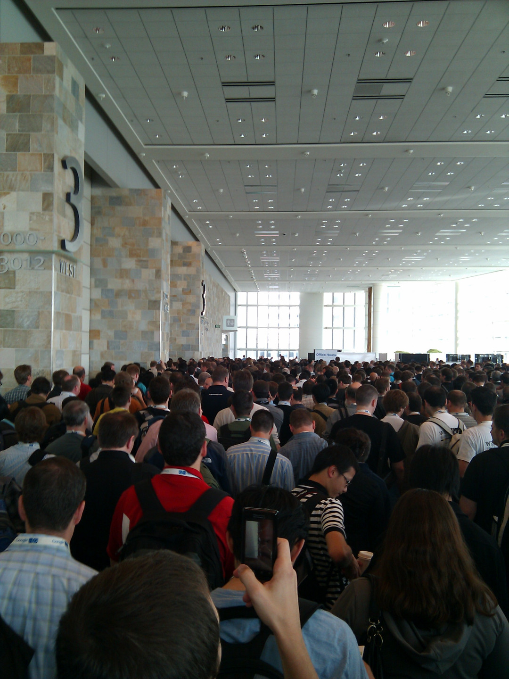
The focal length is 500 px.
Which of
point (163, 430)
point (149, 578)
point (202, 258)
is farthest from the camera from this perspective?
point (202, 258)

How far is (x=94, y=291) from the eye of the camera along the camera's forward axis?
54.6ft

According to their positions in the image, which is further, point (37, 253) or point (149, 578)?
point (37, 253)

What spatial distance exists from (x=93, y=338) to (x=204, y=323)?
13329 millimetres

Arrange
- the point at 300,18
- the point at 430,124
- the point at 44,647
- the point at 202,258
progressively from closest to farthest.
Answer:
the point at 44,647 < the point at 300,18 < the point at 430,124 < the point at 202,258

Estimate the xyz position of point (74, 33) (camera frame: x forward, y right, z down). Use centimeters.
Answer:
(1032, -375, -636)

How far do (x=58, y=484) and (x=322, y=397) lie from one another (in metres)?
4.91

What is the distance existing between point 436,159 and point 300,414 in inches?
604

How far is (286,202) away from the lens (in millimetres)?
21984

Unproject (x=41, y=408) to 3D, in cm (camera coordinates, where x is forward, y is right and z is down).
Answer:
(562, -241, 78)

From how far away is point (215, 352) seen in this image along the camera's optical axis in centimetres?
3669

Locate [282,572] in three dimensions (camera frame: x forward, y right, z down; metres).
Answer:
(1.22, 0.07, 0.58)

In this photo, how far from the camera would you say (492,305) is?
41.5m

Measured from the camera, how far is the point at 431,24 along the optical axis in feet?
32.2

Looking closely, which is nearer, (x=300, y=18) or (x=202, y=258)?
(x=300, y=18)

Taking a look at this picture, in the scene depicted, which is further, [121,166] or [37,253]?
[121,166]

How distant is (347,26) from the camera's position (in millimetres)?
9789

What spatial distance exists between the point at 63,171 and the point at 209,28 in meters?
4.10

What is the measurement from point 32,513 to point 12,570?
299 millimetres

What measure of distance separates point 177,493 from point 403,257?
35.0 meters

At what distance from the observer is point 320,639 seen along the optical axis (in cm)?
141

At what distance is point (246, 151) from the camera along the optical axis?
16.2 metres

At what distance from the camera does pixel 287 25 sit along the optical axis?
977 cm
